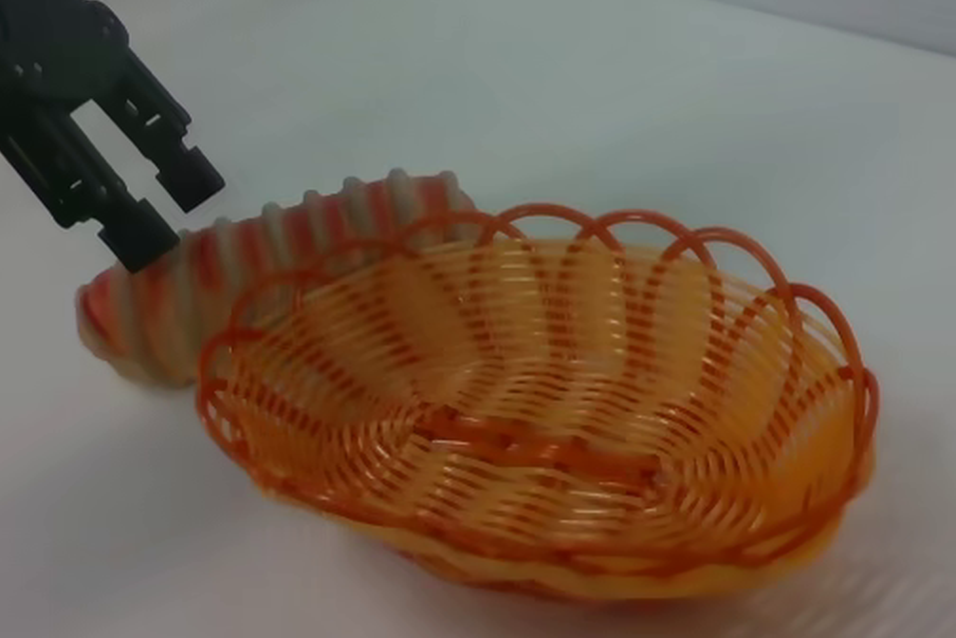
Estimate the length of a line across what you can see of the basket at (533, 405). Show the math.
True size ≈ 18.6 cm
Edge pixels: (200, 377), (878, 422)
Apparent size = sqrt((878 - 200)^2 + (422 - 377)^2) = 679 px
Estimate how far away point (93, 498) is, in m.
0.37
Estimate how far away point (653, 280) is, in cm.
35.5
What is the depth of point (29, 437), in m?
0.40
